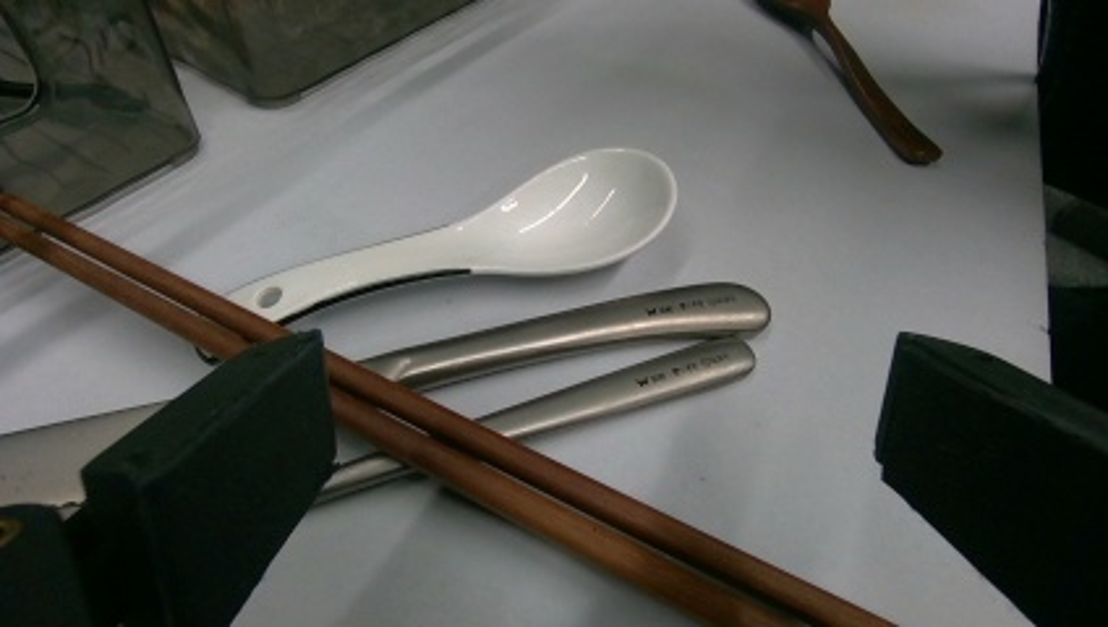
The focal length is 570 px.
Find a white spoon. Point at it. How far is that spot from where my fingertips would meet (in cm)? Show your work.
Where the fingertips would meet: at (602, 350), depth ≈ 11.4 cm
White spoon: at (589, 210), depth ≈ 17.0 cm
Forward = object depth - fingertip depth = 17.0 - 11.4 = 5.6 cm
Right of the fingertips ≈ 0.1 cm
Down from the fingertips ≈ -3.8 cm
Straight-line distance = √(forward² + right² + down²) = √(5.6² + 0.1² + (-3.8)²) = 6.8 cm
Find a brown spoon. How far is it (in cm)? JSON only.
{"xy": [881, 113], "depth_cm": 24.7}
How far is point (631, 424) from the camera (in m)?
0.142
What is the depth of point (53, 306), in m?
0.140
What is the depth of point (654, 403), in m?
0.146
